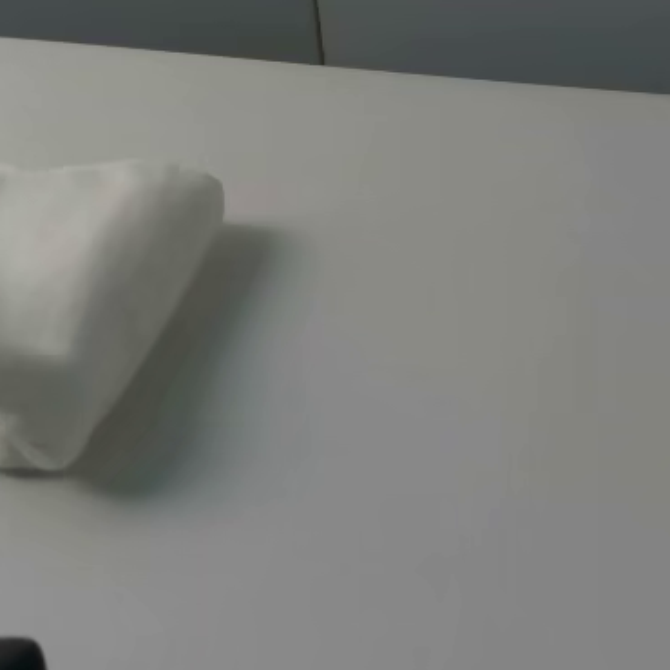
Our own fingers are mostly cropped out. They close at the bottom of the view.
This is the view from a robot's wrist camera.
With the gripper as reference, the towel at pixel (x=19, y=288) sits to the left.
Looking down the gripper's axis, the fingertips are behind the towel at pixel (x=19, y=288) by 35.5 centimeters.
